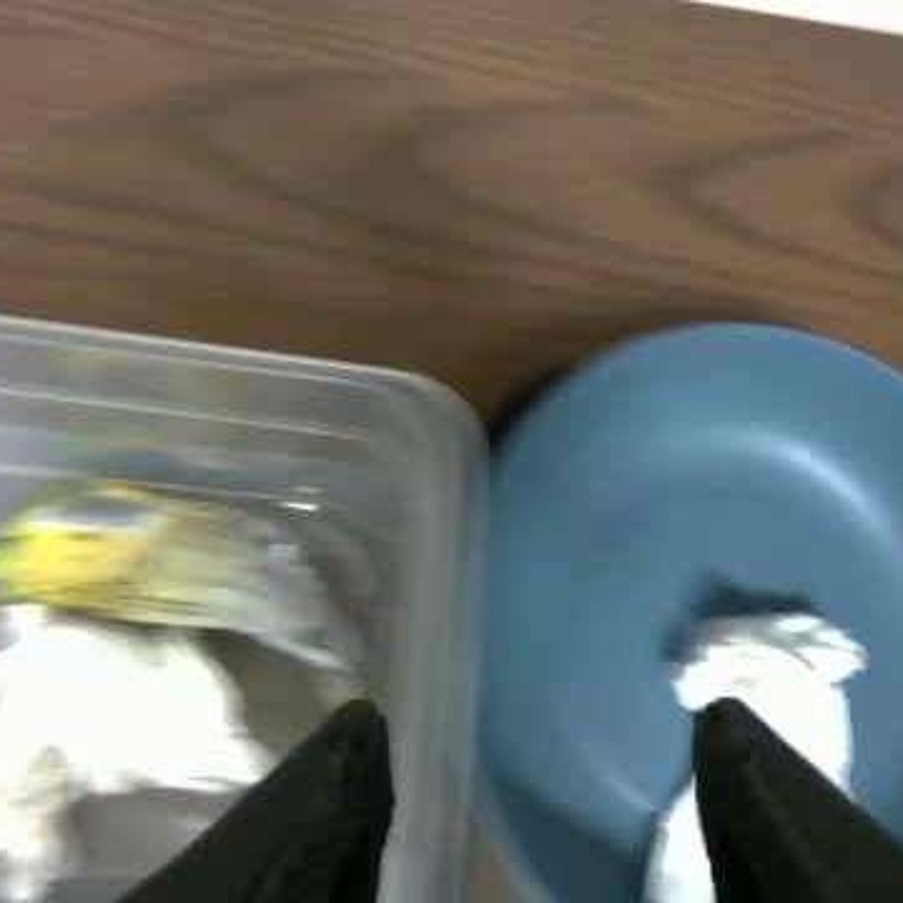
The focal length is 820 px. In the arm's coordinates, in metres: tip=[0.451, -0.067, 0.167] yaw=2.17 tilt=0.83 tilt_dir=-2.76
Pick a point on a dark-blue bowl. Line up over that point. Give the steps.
Dark-blue bowl: at (738, 460)
Going straight down, the gripper lands at: (410, 742)
Offset right in the picture ≈ 0.113 m
Offset up in the picture ≈ 0.098 m
Picture right, in the arm's axes = (cos(yaw), sin(yaw)) = (cos(2.17), sin(2.17)) = (-0.564, 0.826)
Picture up, in the arm's axes = (-sin(yaw), cos(yaw)) = (-0.826, -0.564)
Move = offset right · picture right + offset up · picture up = 0.113 · (-0.564, 0.826) + 0.098 · (-0.826, -0.564) = (-0.145, 0.038) m
Target = tip + move = (0.451, -0.067) + (-0.145, 0.038) = (0.306, -0.029) m
Length of the move = √((-0.145)² + 0.038²) = 0.150 m
Lined up before the move (within 0.02 m)? 0.150 ≥ 0.02, so no
